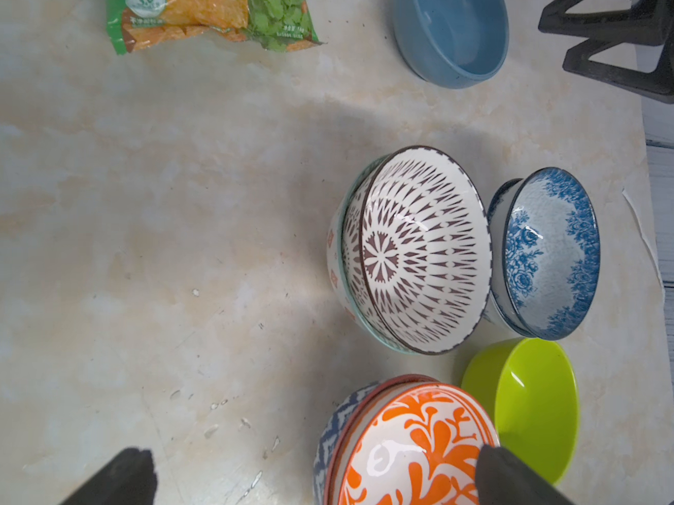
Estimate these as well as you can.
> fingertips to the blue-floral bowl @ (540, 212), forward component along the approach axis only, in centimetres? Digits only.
20.5
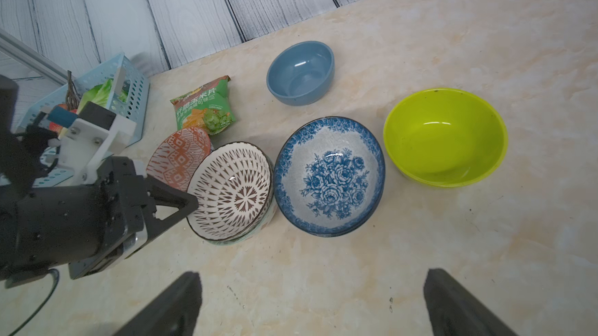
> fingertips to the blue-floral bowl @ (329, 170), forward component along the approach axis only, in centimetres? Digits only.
16.9
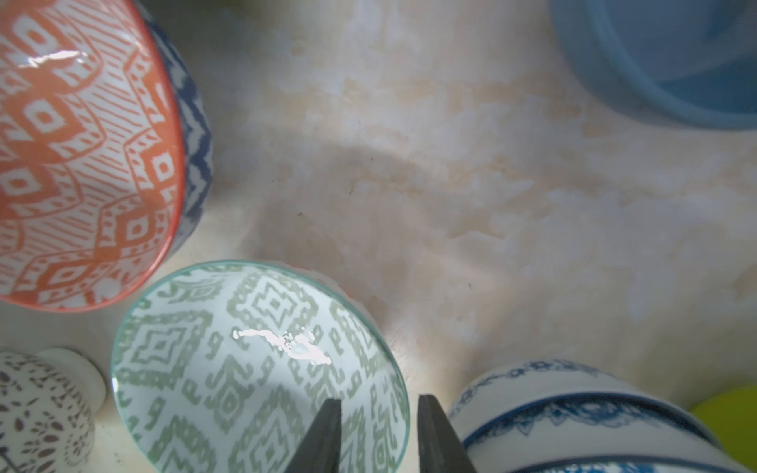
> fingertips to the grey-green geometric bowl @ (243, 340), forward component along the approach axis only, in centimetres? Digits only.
3.2
